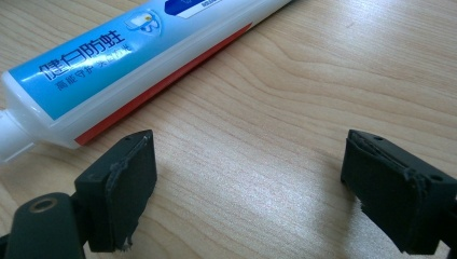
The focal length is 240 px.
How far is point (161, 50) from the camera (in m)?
0.105
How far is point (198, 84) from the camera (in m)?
0.129
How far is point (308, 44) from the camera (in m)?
0.142
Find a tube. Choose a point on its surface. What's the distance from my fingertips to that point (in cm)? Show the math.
Where the fingertips would meet: pixel (246, 142), depth: about 11.2 cm
Tube: pixel (134, 59), depth: about 9.9 cm
Forward = object depth - fingertip depth = 9.9 - 11.2 = -1.3 cm
Right of the fingertips: about -4.9 cm
Down from the fingertips: about -3.6 cm
Total distance = sqrt(forward^2 + right^2 + down^2) = sqrt((-1.3)^2 + (-4.9)^2 + (-3.6)^2) = 6.2 cm
